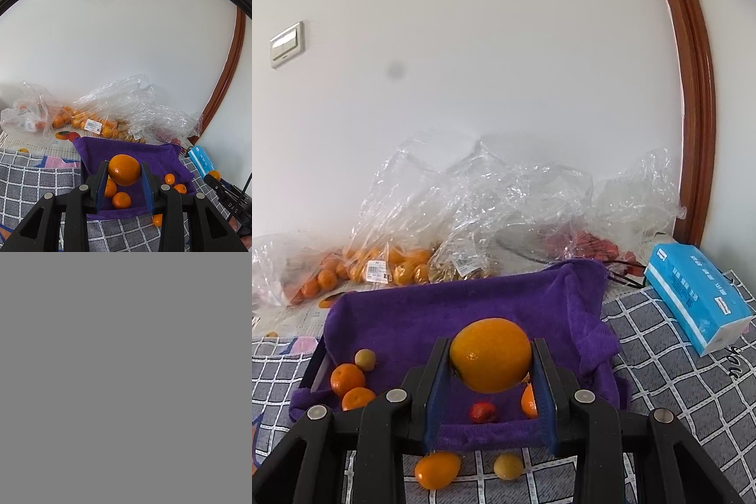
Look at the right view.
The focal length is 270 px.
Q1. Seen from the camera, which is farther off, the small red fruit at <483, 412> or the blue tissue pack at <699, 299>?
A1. My answer is the blue tissue pack.

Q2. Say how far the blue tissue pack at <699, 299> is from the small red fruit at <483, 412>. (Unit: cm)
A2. Straight line: 25.9 centimeters.

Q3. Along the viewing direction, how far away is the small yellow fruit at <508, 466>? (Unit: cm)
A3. Around 16.1 centimeters.

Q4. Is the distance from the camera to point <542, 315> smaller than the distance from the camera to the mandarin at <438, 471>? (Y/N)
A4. N

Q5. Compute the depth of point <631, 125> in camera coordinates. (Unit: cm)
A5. Looks like 43.7 centimeters.

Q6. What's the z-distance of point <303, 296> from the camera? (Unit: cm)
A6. The camera is 39.2 centimeters from point <303, 296>.

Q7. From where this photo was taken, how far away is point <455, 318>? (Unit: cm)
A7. That's 33.7 centimeters.

